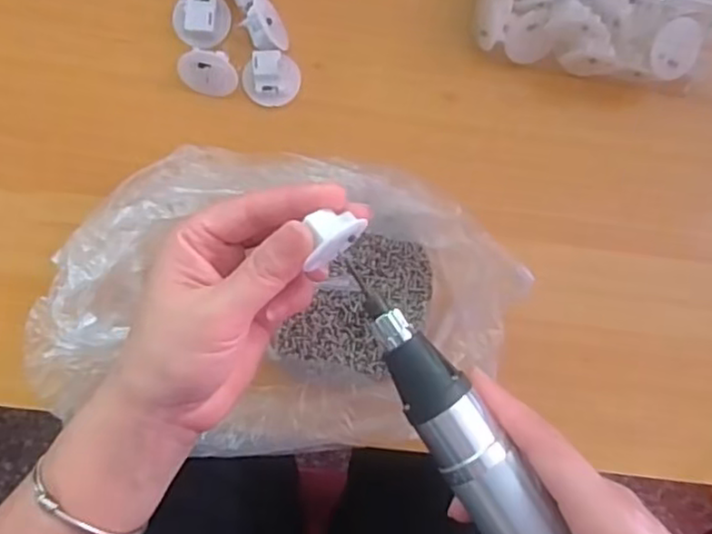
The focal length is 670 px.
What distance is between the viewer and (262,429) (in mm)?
347

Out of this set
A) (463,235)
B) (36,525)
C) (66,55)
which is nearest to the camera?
(36,525)

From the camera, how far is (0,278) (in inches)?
15.19

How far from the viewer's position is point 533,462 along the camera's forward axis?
26.7 centimetres

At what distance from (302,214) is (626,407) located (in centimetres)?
25.0

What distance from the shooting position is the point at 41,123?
386mm

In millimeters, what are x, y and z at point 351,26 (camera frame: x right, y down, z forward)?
(-2, -144, 399)

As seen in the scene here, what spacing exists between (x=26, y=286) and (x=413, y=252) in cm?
22.3

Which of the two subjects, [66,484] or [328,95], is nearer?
[66,484]

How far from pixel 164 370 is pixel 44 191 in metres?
0.178

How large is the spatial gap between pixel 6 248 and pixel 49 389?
0.313 ft

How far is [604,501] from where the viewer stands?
0.252 metres

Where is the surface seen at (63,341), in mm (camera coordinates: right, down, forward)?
(-145, 37, 332)

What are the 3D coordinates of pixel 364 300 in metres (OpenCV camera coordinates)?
(0.005, 0.018, 0.369)

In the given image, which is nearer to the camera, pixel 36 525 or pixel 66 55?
pixel 36 525

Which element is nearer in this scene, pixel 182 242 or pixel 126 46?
pixel 182 242

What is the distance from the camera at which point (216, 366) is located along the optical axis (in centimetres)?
27.2

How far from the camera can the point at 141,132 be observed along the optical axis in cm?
38.9

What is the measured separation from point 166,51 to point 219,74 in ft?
0.150

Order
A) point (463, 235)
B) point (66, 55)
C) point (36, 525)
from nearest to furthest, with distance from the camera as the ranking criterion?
1. point (36, 525)
2. point (463, 235)
3. point (66, 55)

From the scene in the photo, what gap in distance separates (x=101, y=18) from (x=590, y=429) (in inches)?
14.79

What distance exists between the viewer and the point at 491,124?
1.322ft

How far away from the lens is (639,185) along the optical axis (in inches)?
16.56
